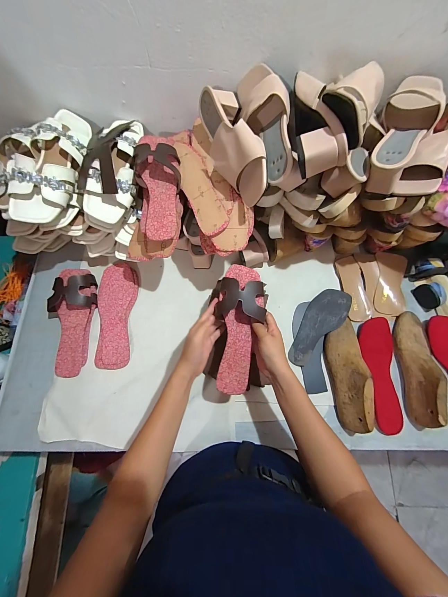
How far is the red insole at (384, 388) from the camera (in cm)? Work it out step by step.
Edges: (370, 318), (396, 434)
Real size ≈ 26.4 cm
Size in the image = √((396 - 370)² + (434 - 318)²) = 119 px
Focal length ≈ 240 px
Distance = focal length · real size / size in the image = 240 · 26.4 / 119 = 53.2 cm
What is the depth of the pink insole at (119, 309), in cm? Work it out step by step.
Edges: (122, 261), (107, 370)
Real size ≈ 26.0 cm
Size in the image = √((122 - 107)² + (370 - 261)²) = 110 px
Distance = focal length · real size / size in the image = 240 · 26.0 / 110 = 56.7 cm
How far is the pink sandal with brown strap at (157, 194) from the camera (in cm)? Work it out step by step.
Edges: (154, 136), (162, 241)
Real size ≈ 20.4 cm
Size in the image = √((162 - 154)² + (241 - 136)²) = 105 px
Distance = focal length · real size / size in the image = 240 · 20.4 / 105 = 46.6 cm
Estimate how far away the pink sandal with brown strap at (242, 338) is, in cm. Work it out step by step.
Edges: (250, 268), (222, 393)
Real size ≈ 23.9 cm
Size in the image = √((250 - 222)² + (393 - 268)²) = 128 px
Distance = focal length · real size / size in the image = 240 · 23.9 / 128 = 44.8 cm
